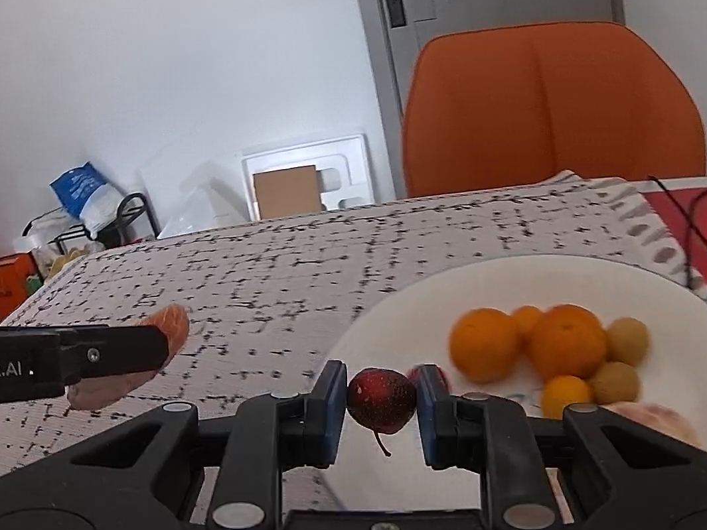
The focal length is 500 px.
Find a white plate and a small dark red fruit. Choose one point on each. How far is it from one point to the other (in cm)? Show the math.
White plate: at (697, 369), depth ≈ 19.9 cm
Small dark red fruit: at (380, 402), depth ≈ 11.7 cm
Difference across the image ≈ 15.2 cm
Depth difference = 19.9 − 11.7 = 8.2 cm
Distance = √(difference across the image² + depth difference²) = √(15.2² + 8.2²) = 17.3 cm
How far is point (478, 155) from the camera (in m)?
0.690
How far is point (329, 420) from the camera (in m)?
0.099
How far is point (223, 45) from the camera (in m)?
1.587
